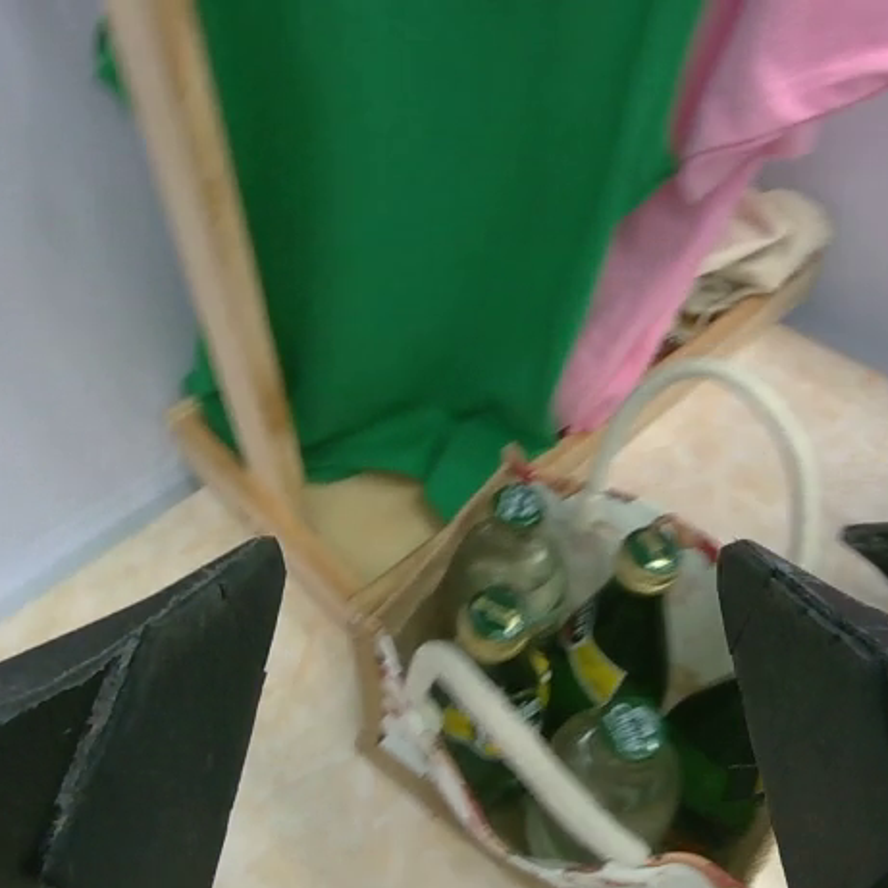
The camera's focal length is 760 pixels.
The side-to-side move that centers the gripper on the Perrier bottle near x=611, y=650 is 2.1 inches right.
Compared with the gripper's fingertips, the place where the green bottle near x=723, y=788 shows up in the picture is lower.
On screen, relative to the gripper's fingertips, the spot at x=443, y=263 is higher.
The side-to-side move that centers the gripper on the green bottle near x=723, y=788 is 4.1 inches right.
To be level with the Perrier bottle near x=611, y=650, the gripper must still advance 3.2 inches.
